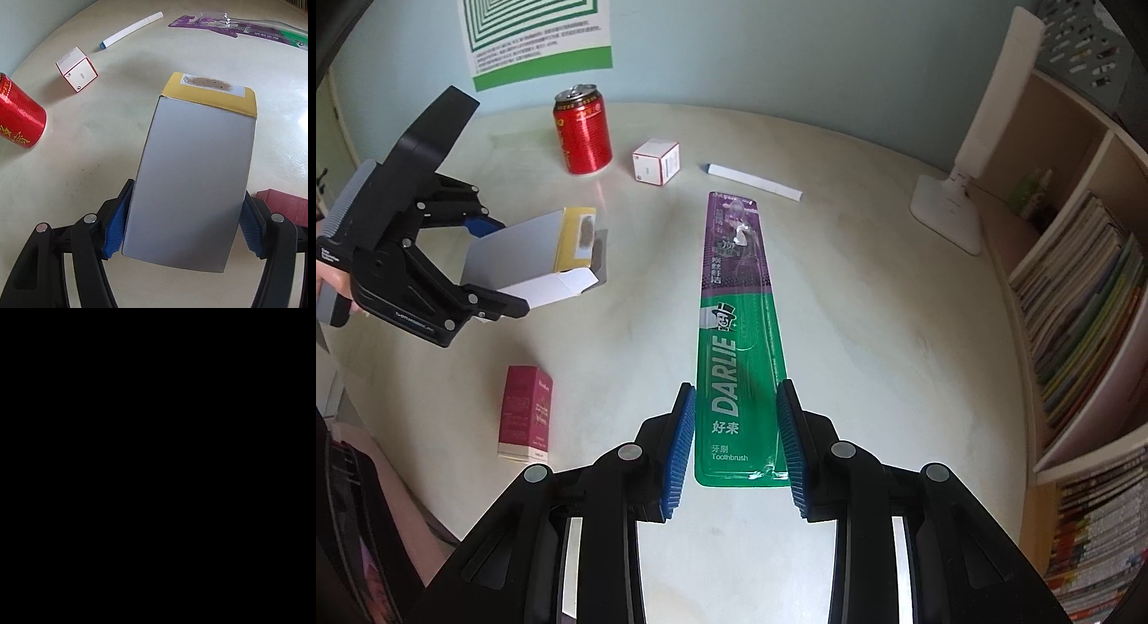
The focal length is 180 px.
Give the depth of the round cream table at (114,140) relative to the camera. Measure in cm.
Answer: ~19.4 centimeters.
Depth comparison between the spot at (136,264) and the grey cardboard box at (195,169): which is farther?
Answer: The spot at (136,264).
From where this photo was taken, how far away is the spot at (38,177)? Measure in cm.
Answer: ~20.2 centimeters.
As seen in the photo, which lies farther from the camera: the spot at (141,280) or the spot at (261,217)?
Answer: The spot at (141,280).
